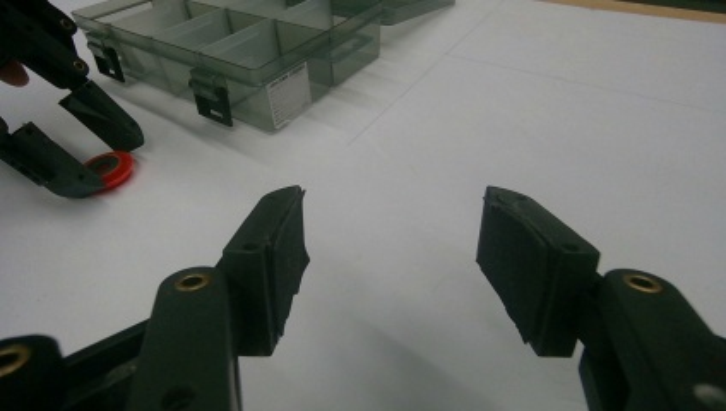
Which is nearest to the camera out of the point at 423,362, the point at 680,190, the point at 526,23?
the point at 423,362

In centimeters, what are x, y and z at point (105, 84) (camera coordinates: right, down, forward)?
(-19.4, -9.1, 27.8)

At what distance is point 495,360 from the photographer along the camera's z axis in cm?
13.0

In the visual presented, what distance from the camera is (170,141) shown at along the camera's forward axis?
0.741 feet

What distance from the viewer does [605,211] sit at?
17.6 centimetres

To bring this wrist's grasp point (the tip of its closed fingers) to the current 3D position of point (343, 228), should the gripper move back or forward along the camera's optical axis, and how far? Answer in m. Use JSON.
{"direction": "forward", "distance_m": 0.060}

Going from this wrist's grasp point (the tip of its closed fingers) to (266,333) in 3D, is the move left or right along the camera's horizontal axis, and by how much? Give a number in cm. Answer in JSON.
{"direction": "left", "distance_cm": 2.8}

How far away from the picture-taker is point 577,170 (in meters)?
0.196

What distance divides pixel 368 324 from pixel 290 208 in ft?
0.232

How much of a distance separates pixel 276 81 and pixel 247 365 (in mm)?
147

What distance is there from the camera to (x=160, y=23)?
281 millimetres

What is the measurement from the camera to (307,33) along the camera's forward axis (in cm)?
23.7

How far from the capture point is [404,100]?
24.9cm

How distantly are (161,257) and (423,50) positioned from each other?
244 mm

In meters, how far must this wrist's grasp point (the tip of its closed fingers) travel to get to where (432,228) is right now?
0.063

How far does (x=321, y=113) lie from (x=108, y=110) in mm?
117

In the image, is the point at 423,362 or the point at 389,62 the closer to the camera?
the point at 423,362

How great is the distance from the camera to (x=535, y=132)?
220mm

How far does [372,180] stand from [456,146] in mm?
56

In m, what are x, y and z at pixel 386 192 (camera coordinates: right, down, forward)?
(0.012, -0.006, 0.189)

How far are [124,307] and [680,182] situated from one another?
10.46 inches

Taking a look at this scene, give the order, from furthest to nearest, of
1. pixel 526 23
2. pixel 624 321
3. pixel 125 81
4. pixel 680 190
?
pixel 526 23 > pixel 125 81 > pixel 680 190 > pixel 624 321

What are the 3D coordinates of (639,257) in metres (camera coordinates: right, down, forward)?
(0.118, 0.022, 0.158)

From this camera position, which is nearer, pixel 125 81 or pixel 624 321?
pixel 624 321

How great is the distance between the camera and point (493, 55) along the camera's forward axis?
0.291m

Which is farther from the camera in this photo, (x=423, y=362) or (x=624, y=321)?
(x=423, y=362)

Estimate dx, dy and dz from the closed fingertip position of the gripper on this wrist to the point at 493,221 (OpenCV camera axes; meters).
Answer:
(0.024, -0.002, -0.020)
